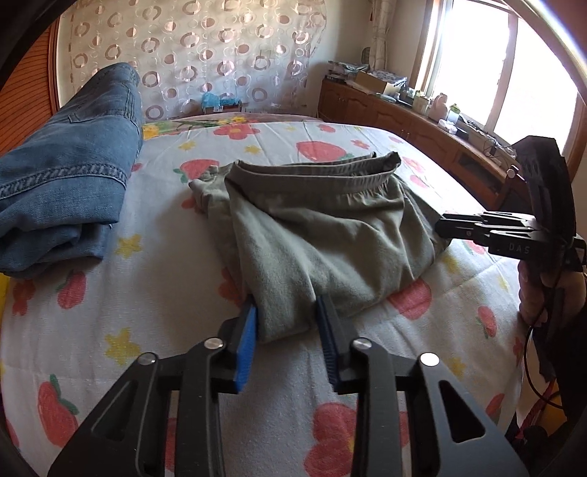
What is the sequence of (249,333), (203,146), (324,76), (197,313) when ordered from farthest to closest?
(324,76) → (203,146) → (197,313) → (249,333)

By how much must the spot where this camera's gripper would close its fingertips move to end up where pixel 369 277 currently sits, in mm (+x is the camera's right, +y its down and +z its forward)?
(51, -16, 2)

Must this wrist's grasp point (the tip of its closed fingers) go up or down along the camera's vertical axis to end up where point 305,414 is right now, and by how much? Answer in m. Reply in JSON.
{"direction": "down", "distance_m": 0.048}

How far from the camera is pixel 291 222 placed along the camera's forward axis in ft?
0.457

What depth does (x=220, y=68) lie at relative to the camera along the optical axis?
132.3cm

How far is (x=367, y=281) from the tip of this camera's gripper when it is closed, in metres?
0.051

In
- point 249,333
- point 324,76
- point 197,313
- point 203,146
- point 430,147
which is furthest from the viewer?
point 324,76

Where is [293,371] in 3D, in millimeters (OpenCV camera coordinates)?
(3, 64, 106)

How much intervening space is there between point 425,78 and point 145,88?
2.190 meters

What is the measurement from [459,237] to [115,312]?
27.1 centimetres

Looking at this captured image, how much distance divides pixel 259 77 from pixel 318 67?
0.556 metres

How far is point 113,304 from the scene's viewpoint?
11.0 centimetres

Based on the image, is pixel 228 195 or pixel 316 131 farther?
pixel 316 131

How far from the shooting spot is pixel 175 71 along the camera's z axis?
1.181 metres

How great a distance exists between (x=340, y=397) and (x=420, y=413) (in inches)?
2.35

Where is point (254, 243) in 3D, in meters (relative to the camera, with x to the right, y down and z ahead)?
(-0.017, -0.002, 0.119)

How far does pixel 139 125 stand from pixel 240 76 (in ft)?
5.937

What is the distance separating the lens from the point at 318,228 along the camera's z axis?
138 millimetres

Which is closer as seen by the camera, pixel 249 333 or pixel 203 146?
pixel 249 333

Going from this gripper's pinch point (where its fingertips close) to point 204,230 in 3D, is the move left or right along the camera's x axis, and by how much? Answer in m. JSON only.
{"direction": "left", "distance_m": 0.061}

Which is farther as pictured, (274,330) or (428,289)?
(428,289)

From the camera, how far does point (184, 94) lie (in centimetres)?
136.1

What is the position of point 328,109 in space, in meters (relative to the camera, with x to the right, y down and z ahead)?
(0.372, -1.264, 1.774)

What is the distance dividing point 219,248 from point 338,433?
0.134 meters

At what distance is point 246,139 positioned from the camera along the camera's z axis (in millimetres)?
274

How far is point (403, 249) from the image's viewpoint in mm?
145

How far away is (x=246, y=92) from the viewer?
155.4 cm
